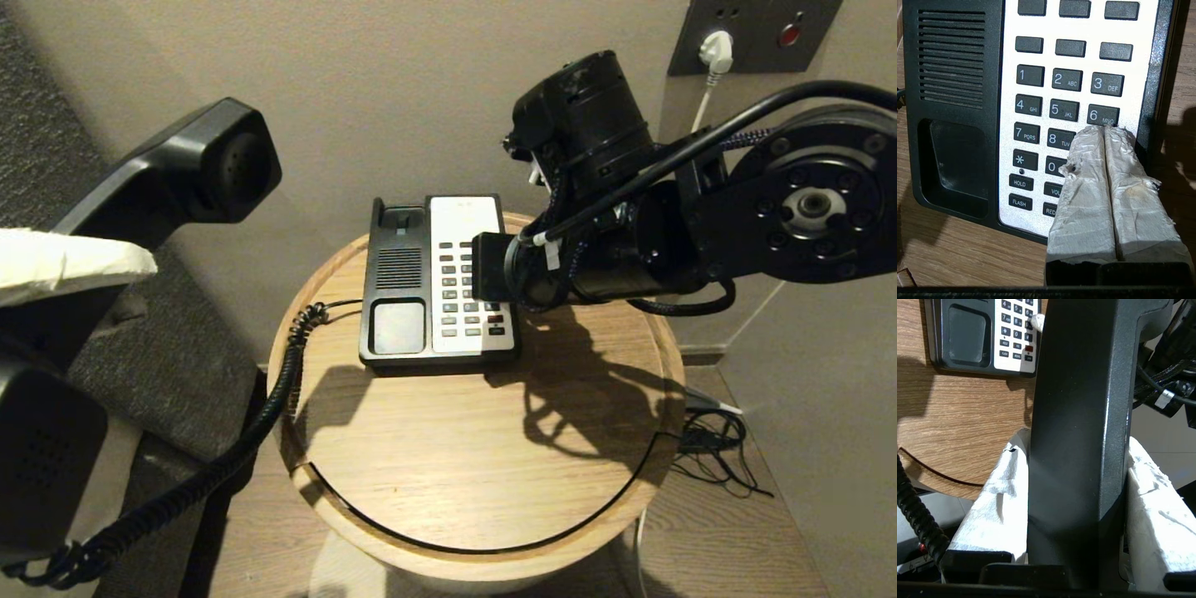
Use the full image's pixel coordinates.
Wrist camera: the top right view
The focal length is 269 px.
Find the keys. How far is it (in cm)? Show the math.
Position in the image: (1065, 87)
Opposite edges: (1052, 77), (1081, 81)
Span in pixels = √((1081 - 1052)² + (81 - 77)²) = 29 px
True span ≈ 1.5 cm
Depth = focal length × true span / span in pixels = 269 × 1.5 / 29 = 13.9 cm
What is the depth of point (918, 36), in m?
0.15
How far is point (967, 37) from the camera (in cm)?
14.6
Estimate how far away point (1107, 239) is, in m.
0.07
